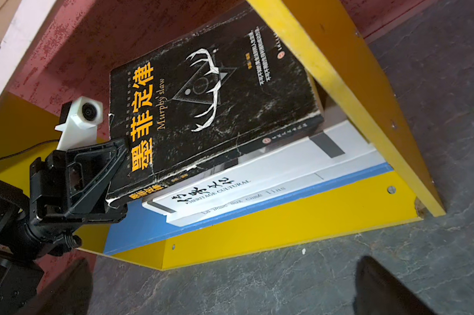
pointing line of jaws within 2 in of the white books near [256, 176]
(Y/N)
N
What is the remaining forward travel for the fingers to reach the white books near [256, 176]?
155 mm
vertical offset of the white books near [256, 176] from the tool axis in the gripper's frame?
down 79 mm
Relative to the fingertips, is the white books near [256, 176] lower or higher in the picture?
higher
